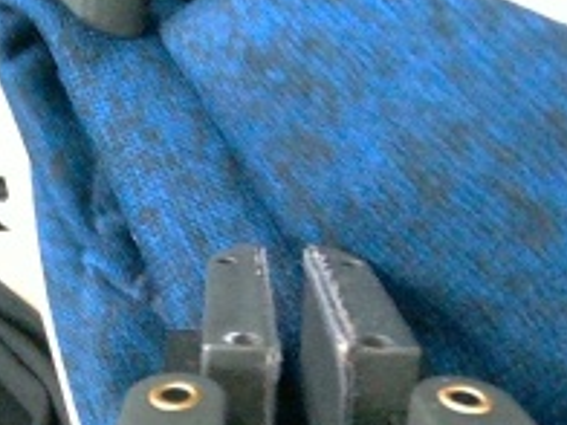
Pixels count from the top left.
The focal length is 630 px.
Distance from camera to the surface at [140, 365]: does it exceed 8 centimeters? Format: JSON -> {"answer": true}
i need the depth for the surface at [487, 261]
Measure in centimetres. Format: JSON -> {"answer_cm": 9.6}
Can you tell me which is farther away, the surface at [39, 362] or the surface at [21, 93]? Format: JSON -> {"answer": "surface at [39, 362]"}
If I'm looking through this camera, how far away is the surface at [339, 250], in centimetres? Format: JSON -> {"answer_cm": 11.5}
Would you say the surface at [435, 351] is behind the surface at [334, 105], depth-wise, from the camera's view? Format: JSON -> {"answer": false}
Taking depth into account, what's the distance between the surface at [334, 105] and the surface at [339, 250], in centimetres? Format: JSON -> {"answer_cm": 3.6}
